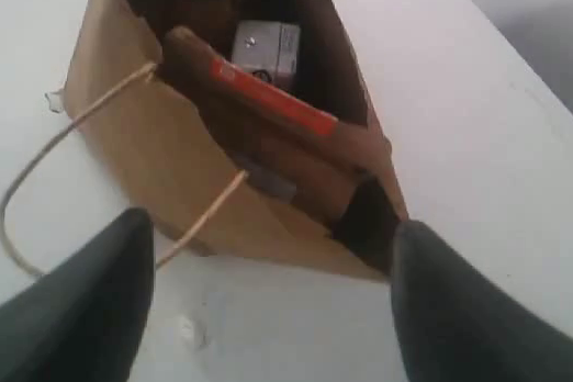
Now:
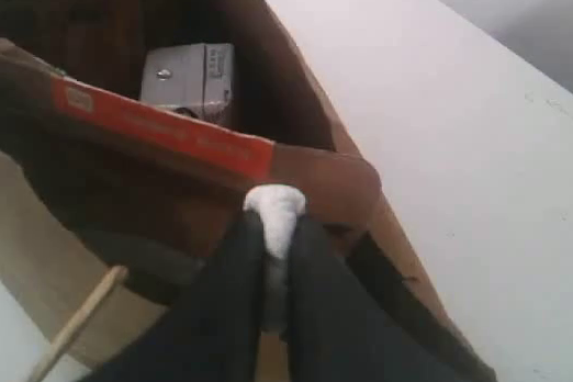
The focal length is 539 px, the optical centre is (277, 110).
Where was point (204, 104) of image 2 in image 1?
[277, 69]
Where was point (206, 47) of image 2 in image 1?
[282, 26]
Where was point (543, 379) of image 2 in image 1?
hidden
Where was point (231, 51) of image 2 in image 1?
[298, 32]
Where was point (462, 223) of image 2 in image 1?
[438, 177]
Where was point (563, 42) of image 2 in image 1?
[557, 42]
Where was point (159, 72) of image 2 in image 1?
[247, 39]
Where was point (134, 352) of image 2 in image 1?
on the gripper
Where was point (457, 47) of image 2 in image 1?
[466, 33]
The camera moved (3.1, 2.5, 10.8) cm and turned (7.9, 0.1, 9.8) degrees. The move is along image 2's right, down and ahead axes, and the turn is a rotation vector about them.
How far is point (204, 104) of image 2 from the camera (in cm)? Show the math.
Match in image 1: (277, 69)
Lens distortion: small
Without the rotation = (277, 69) rotated by (-7.9, -0.1, -9.8) degrees = (275, 144)
Parallax in x = 275 − 204 = 71 px
Pixels from centre = 275 − 277 = -2 px
Depth = (focal length × move right − pixels from centre × move ahead) / parallax = (539 × 3.1 − (-2) × 10.8) / 71 = (1670.9 − (-21.6)) / 71 = 1692.5 / 71 = 23.8 cm
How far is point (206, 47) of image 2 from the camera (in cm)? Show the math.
Match in image 1: (282, 26)
Lens distortion: small
Without the rotation = (282, 26) rotated by (-7.9, -0.1, -9.8) degrees = (273, 101)
Parallax in x = 273 − 206 = 67 px
Pixels from centre = 273 − 277 = -4 px
Depth = (focal length × move right − pixels from centre × move ahead) / parallax = (539 × 3.1 − (-4) × 10.8) / 67 = (1670.9 − (-43.2)) / 67 = 1714.1 / 67 = 25.6 cm
